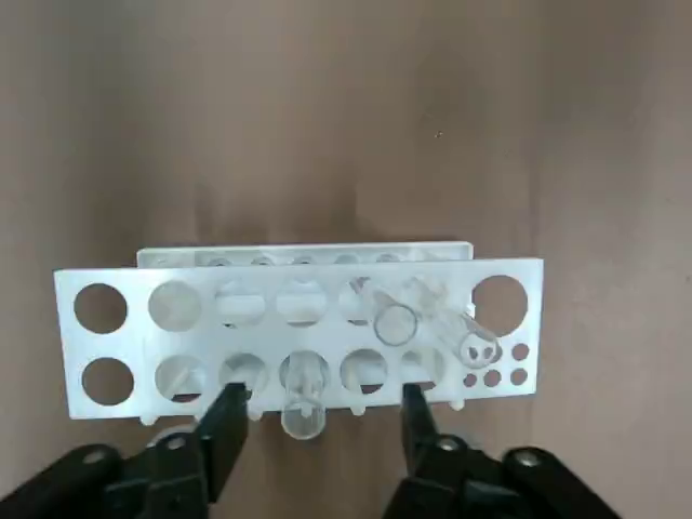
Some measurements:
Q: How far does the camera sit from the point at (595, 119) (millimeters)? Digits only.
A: 281
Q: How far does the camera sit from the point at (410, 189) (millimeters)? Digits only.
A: 278
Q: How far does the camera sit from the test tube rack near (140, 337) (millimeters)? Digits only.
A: 182
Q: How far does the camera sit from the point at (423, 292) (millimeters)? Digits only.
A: 194
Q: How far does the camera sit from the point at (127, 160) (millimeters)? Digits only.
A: 259
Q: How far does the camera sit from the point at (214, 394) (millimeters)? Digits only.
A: 189
